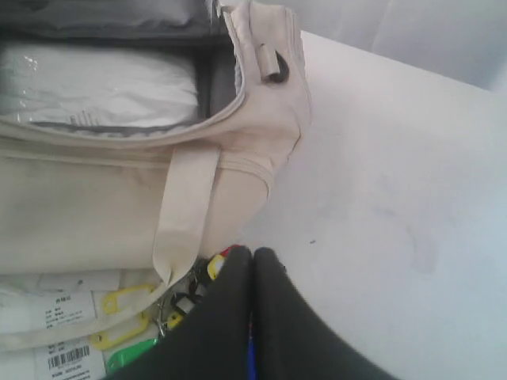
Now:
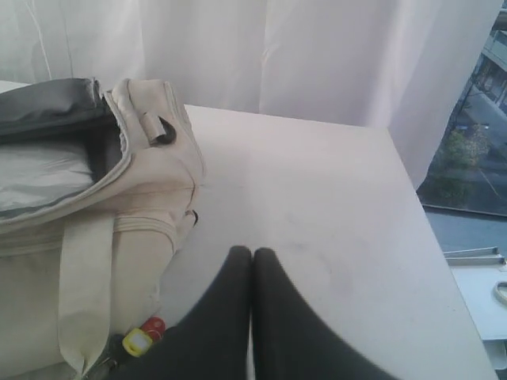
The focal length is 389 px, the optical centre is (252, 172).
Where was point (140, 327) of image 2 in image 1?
[221, 253]
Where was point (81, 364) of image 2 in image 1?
[167, 275]
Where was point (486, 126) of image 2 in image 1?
out of view
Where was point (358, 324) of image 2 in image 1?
[430, 307]
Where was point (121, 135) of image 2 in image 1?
[237, 68]
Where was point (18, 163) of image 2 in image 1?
[133, 70]
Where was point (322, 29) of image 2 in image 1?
out of view
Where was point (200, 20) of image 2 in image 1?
out of view
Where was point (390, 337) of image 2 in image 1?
[460, 330]
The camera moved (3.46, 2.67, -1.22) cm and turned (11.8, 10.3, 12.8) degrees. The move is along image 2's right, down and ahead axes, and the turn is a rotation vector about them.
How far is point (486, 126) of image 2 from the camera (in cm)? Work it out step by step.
Same point in image 1: out of view, so can't triangulate
Estimated depth ≈ 197.8 cm
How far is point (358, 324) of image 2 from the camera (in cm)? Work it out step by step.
Same point in image 1: (430, 307)
Lens distortion: small
With the camera's turn undone = (430, 307) rotated by (-11.8, -10.3, -12.8) degrees = (396, 353)
Disparity in x = 396 - 358 = 38 px
Pixels from centre = 396 - 252 = 144 px
Depth = (focal length * move right - pixels from centre * move ahead) / disparity = (389 * 3.46 - 144 * (-1.22)) / 38 = (1345.94 - (-175.68)) / 38 = 1521.62 / 38 = 40.0 cm
